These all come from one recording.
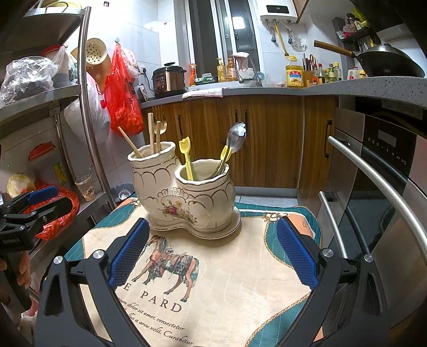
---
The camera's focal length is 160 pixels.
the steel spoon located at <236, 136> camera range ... 235 mm.
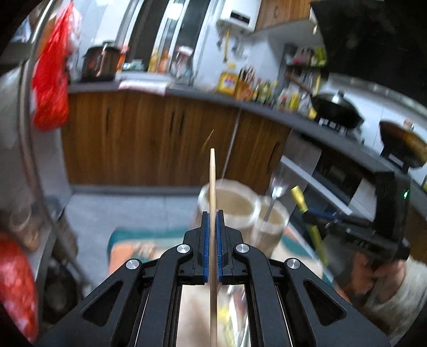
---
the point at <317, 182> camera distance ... 503 mm.
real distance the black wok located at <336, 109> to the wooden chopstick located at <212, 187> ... 811 mm.
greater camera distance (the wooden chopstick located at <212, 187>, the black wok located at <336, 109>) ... The black wok.
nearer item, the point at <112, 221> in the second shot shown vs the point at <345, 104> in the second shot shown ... The point at <345, 104> in the second shot shown.
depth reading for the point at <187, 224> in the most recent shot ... 1036 mm.
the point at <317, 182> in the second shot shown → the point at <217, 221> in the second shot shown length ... 538 mm.
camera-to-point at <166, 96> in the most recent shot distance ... 840 mm.
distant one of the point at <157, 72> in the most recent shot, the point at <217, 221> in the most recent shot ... The point at <157, 72> in the most recent shot.
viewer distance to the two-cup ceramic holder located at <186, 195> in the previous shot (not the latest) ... 226 mm.
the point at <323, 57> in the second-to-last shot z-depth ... 807 mm.
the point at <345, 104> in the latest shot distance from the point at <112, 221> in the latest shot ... 1438 mm.
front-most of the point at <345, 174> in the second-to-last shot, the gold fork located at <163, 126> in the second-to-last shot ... The gold fork located at <163, 126> in the second-to-last shot.
